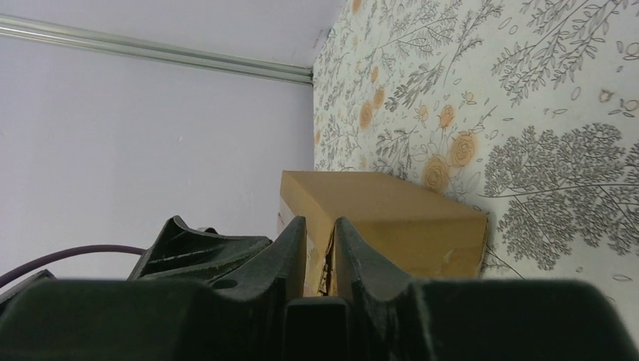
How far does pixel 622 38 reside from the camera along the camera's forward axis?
0.166 meters

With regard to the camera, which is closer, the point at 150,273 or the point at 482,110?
the point at 150,273

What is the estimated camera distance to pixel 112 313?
0.031 metres

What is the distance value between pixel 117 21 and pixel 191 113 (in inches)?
8.65

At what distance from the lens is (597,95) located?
17.5cm

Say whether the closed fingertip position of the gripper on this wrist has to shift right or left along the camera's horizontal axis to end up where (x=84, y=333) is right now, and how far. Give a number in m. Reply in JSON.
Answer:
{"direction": "left", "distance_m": 0.021}

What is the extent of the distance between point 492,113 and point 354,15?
363 mm

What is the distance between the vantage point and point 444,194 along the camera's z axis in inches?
11.33

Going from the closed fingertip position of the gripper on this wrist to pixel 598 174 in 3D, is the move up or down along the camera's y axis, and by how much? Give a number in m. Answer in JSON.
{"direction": "up", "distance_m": 0.023}

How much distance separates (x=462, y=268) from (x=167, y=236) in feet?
0.725

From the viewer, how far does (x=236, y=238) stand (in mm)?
228

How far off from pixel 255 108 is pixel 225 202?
237 millimetres

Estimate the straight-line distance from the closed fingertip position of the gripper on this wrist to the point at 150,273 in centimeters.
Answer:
13.2

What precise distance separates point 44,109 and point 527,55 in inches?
31.65

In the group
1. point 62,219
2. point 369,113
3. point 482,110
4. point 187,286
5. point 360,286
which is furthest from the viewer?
point 62,219

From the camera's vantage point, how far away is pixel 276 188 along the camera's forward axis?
749 millimetres

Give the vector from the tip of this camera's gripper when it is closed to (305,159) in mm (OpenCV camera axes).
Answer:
(-40, -79, 638)

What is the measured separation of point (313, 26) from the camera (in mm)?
673

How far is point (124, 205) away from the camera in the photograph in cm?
64.1

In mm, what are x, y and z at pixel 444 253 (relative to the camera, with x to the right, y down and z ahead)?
(84, 47, 223)

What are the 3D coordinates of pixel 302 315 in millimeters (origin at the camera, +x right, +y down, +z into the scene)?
(-5, 30, 73)

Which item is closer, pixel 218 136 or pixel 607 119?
pixel 607 119

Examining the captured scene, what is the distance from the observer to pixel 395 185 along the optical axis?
0.300 m

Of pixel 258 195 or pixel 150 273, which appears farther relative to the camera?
pixel 258 195

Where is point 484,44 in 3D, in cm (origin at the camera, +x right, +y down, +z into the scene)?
(12.7, -11.0, 25.5)

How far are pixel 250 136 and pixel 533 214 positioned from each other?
0.641 meters

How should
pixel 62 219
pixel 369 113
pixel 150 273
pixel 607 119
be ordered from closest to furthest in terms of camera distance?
pixel 607 119, pixel 150 273, pixel 369 113, pixel 62 219
